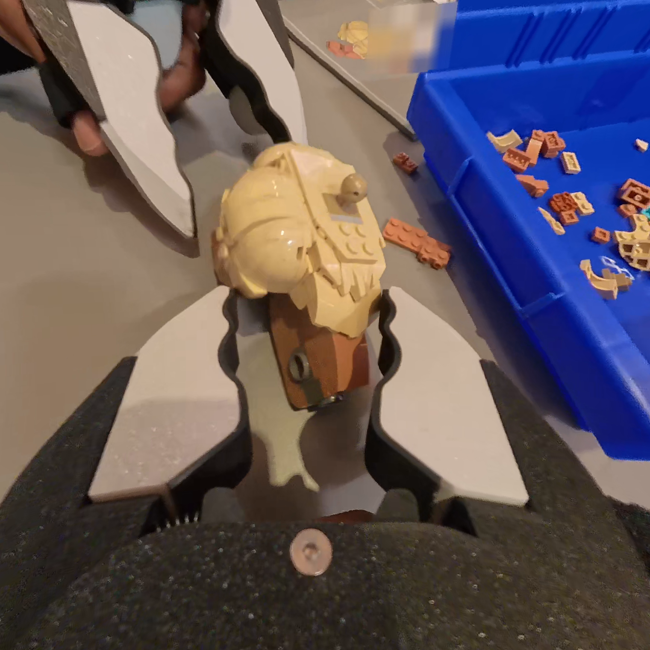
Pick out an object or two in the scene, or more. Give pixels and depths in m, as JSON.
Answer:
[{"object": "model", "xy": [299, 237], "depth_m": 0.116}, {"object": "instruction booklet", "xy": [344, 82], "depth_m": 0.255}]

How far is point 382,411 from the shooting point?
7.7cm

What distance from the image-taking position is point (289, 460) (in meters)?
0.150

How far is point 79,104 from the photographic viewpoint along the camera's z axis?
140mm

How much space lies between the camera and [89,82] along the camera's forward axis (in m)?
0.126

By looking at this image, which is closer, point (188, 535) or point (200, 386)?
point (188, 535)

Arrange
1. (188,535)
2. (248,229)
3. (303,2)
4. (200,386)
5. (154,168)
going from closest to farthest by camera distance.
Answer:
(188,535) → (200,386) → (248,229) → (154,168) → (303,2)

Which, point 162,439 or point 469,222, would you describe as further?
point 469,222

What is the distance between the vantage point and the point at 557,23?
182 mm

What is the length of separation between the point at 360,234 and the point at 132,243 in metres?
0.130

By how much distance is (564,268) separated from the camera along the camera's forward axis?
143mm

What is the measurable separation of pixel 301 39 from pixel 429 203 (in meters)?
0.178

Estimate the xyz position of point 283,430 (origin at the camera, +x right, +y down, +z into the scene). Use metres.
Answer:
(-0.019, 0.047, 0.155)

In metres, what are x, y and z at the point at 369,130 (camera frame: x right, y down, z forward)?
(0.031, -0.136, 0.239)

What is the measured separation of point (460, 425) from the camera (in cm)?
7.6

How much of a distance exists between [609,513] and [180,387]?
3.40 inches

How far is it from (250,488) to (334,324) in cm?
7.9

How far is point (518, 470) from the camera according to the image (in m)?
0.068
